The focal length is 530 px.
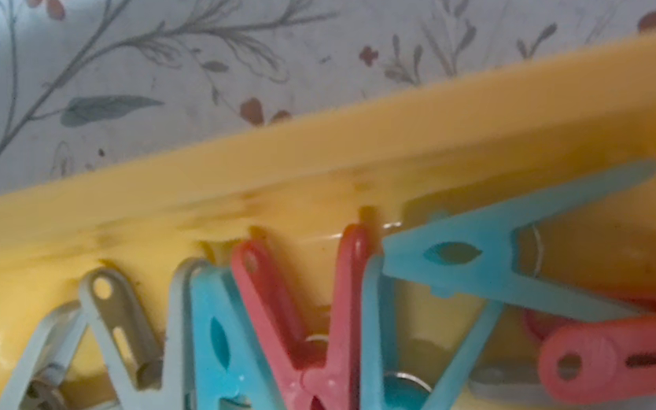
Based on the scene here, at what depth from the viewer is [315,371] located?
4.78 inches

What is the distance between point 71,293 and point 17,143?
39 millimetres

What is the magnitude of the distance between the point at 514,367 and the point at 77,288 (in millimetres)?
107

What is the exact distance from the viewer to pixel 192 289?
13.1 cm

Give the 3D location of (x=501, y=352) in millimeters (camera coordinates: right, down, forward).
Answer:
(39, 31, 113)

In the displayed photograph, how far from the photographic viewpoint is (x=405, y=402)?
4.57 inches

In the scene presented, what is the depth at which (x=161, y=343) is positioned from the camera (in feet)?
0.495

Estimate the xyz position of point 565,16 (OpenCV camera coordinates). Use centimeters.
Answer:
(4.9, -3.6, 10.3)

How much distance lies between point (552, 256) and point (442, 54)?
0.155 ft

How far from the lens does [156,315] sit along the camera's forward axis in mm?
151

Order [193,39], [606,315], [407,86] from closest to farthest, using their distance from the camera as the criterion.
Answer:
1. [606,315]
2. [407,86]
3. [193,39]

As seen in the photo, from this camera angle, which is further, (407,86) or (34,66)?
(34,66)

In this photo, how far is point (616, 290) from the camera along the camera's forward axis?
101 millimetres

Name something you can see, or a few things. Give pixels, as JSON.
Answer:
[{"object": "storage box", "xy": [271, 172]}]

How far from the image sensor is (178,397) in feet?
0.447

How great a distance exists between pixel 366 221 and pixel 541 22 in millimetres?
55

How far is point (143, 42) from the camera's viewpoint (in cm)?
14.4

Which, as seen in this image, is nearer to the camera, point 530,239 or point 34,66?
point 530,239
